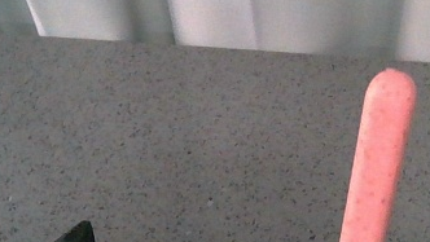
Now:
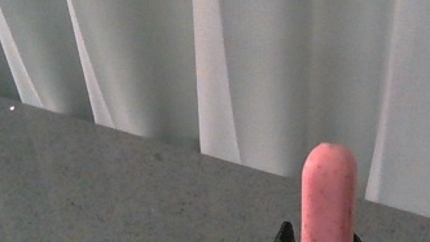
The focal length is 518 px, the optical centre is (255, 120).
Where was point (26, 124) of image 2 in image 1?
out of view
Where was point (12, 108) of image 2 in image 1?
out of view
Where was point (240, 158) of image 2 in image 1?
out of view
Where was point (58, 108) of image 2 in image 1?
out of view
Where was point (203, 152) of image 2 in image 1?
out of view
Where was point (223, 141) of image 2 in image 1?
out of view
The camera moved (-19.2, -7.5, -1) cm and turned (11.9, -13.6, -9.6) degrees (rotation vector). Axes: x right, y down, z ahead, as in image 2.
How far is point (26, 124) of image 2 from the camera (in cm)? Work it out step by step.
In image 1: out of view, so can't triangulate
Depth ≈ 67.6 cm
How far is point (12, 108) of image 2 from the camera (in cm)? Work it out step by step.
In image 1: out of view, so can't triangulate
Depth ≈ 71.8 cm
